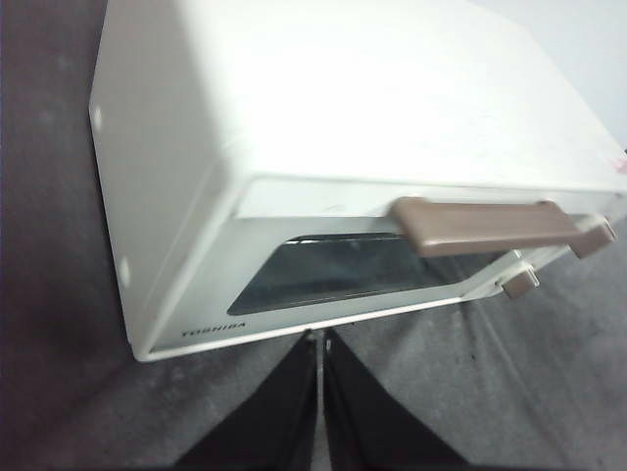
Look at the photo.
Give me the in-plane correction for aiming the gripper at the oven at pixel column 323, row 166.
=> That's 0.1 cm to the right and 4.0 cm up.
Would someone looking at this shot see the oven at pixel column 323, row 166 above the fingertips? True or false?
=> True.
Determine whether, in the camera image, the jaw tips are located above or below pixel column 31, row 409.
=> In the camera image, the jaw tips are above pixel column 31, row 409.
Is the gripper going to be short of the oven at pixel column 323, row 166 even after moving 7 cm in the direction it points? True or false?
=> false
